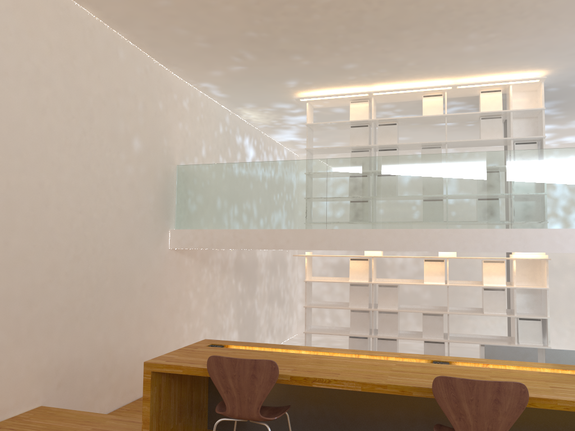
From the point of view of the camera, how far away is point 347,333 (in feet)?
20.7

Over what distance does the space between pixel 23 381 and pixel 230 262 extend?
387 centimetres

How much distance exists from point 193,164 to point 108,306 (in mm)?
2279

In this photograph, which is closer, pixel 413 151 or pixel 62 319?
pixel 62 319

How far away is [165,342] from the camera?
565 centimetres

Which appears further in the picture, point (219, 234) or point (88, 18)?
point (219, 234)

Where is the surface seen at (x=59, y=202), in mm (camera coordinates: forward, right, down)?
(4116, -1882, -109)

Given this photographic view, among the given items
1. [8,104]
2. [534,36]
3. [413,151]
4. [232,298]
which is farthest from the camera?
[413,151]

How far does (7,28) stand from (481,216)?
14.3ft

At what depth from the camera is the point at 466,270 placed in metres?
9.79

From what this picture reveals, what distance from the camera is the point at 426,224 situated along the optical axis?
16.5 feet

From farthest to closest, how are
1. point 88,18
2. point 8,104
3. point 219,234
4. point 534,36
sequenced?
point 219,234
point 534,36
point 88,18
point 8,104

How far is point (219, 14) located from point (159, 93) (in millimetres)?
1400

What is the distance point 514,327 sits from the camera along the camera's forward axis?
5768 millimetres

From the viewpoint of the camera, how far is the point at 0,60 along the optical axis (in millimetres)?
3573

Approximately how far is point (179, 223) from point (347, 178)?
2046 millimetres

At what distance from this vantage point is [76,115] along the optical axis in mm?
4307

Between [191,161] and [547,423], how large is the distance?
188 inches

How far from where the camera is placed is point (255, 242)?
17.8 ft

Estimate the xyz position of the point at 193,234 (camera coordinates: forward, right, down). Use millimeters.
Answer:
(5669, -1071, 214)

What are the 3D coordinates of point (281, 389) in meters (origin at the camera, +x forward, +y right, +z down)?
(3.29, -0.04, 1.15)

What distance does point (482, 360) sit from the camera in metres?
2.92

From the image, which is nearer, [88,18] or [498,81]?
[88,18]
